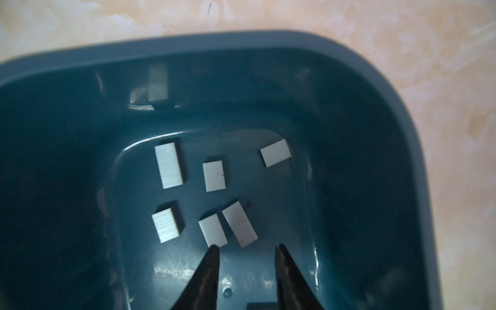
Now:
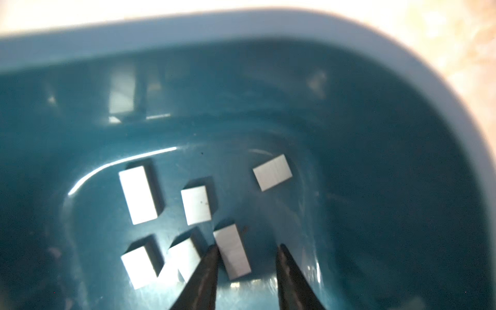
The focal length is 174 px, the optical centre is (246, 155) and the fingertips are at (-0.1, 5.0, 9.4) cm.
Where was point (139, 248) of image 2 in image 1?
[166, 210]
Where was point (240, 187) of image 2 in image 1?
[249, 163]
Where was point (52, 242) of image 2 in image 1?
[100, 201]
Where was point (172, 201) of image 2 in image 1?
[194, 173]
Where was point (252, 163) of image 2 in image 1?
[259, 145]
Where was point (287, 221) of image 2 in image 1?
[286, 194]
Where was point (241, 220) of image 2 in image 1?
[249, 192]
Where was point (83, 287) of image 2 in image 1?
[119, 241]
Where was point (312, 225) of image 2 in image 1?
[307, 198]
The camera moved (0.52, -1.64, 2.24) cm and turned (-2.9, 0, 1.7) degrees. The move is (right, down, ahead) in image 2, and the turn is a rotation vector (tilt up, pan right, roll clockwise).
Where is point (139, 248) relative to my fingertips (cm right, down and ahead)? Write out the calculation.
Same point in image 1: (166, 210)
Lens distortion: small
Corrected for the turn = (166, 210) rotated by (2.9, 0, -1.7) degrees = (169, 203)
Shift in y = 203 − 248 = -45 px
Pixels from centre = 203 − 155 = 48 px
Depth = (focal length × move down − pixels from centre × move ahead) / shift = (174 × (-1.64) − 48 × 2.24) / (-45) = (-285.36 − 107.52) / (-45) = -392.88 / (-45) = 8.7 cm
Right of the camera ≈ -5.4 cm
Down from the camera ≈ 4.4 cm
From the fingertips = (right, down, depth) − fingertips = (-5.4, 4.4, 8.7) − (-0.1, 5.0, 9.4) = (-5.3, -0.6, -0.7) cm
Between the fingers? no
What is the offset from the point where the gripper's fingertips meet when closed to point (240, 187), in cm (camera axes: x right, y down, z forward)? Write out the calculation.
Same point in image 1: (249, 163)
Lens distortion: small
Corrected for the turn = (249, 163) rotated by (2.9, 0, -1.7) degrees = (249, 154)
Shift in y = 154 − 187 = -33 px
Pixels from centre = 154 − 155 = -1 px
Depth = (focal length × move down − pixels from centre × move ahead) / shift = (174 × (-1.64) − (-1) × 2.24) / (-33) = (-285.36 − (-2.24)) / (-33) = -283.12 / (-33) = 8.6 cm
Right of the camera = (x − centre x) × depth / focal length = (240 − 246) × 8.6 / 174 = -0.3 cm
Down from the camera = (y − centre y) × depth / focal length = (187 − 155) × 8.6 / 174 = 1.6 cm
From the fingertips = (right, down, depth) − fingertips = (-0.3, 1.6, 8.6) − (-0.1, 5.0, 9.4) = (-0.2, -3.4, -0.8) cm
Between the fingers? no
